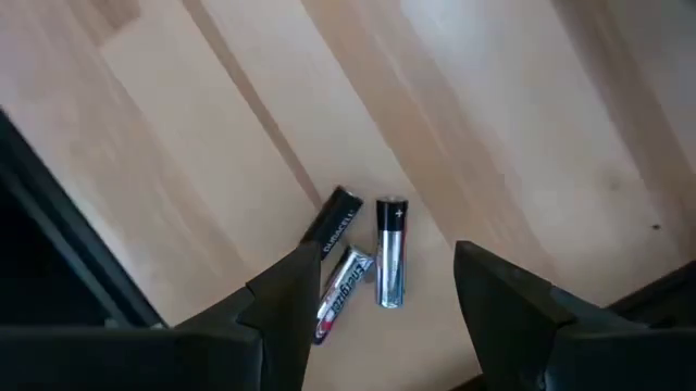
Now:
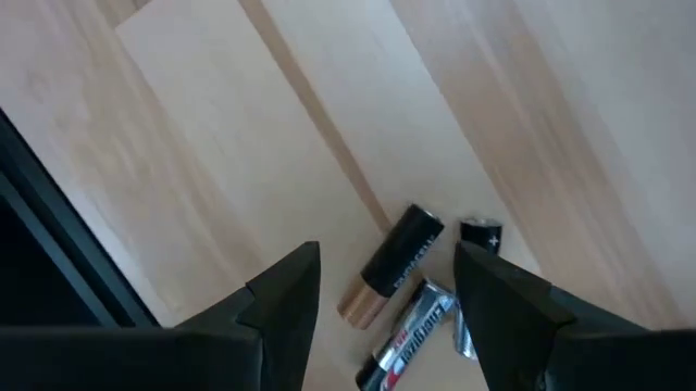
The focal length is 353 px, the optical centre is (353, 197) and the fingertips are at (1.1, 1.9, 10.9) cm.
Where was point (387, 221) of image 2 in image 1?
[319, 198]
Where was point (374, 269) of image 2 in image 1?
[310, 239]
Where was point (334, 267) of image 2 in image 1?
[277, 238]
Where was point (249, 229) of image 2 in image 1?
[214, 212]
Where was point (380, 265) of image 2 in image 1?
[315, 235]
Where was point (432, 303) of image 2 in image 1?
[353, 263]
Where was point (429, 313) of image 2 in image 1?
[351, 271]
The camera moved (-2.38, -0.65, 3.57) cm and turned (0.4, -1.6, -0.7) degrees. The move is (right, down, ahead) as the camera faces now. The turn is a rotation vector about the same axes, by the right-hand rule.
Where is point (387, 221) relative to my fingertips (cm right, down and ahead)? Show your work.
In image 1: (319, 198)
Lens distortion: small
Without the rotation = (319, 198) rotated by (-0.4, 1.6, 0.7) degrees = (329, 200)
Disparity in x = 329 - 387 = -58 px
Pixels from centre = 329 - 353 = -24 px
Depth = (focal length · move right - pixels from centre · move ahead) / disparity = (353 · (-2.38) - (-24) · 3.57) / (-58) = (-840.14 - (-85.68)) / (-58) = -754.46 / (-58) = 13.0 cm
Right of the camera = (x - centre x) · depth / focal length = (387 - 353) · 13.0 / 353 = 1.3 cm
Down from the camera = (y - centre y) · depth / focal length = (221 - 197) · 13.0 / 353 = 0.9 cm
From the fingertips = (right, down, depth) - fingertips = (1.3, 0.9, 13.0) - (1.1, 1.9, 10.9) = (0.2, -1.0, 2.1) cm
Between the fingers? no
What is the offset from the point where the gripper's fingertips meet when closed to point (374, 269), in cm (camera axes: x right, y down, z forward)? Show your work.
In image 1: (310, 239)
Lens distortion: small
Without the rotation = (310, 239) rotated by (-0.4, 1.6, 0.7) degrees = (319, 241)
Disparity in x = 319 - 374 = -55 px
Pixels from centre = 319 - 353 = -34 px
Depth = (focal length · move right - pixels from centre · move ahead) / disparity = (353 · (-2.38) - (-34) · 3.57) / (-55) = (-840.14 - (-121.38)) / (-55) = -718.76 / (-55) = 13.1 cm
Right of the camera = (x - centre x) · depth / focal length = (374 - 353) · 13.1 / 353 = 0.8 cm
Down from the camera = (y - centre y) · depth / focal length = (269 - 197) · 13.1 / 353 = 2.7 cm
From the fingertips = (right, down, depth) - fingertips = (0.8, 2.7, 13.1) - (1.1, 1.9, 10.9) = (-0.3, 0.8, 2.2) cm
Between the fingers? no
